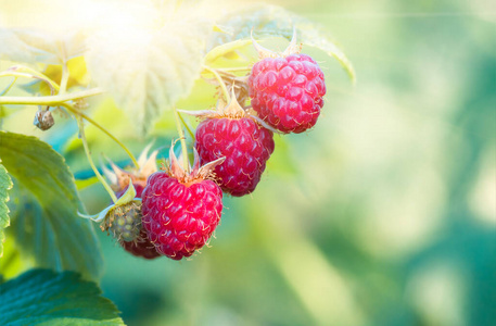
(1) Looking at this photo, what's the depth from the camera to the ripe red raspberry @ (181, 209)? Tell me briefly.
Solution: It's 21 cm away.
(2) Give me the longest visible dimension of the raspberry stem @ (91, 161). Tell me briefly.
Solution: My estimate is 2 cm.
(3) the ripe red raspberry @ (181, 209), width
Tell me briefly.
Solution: 2 cm wide.
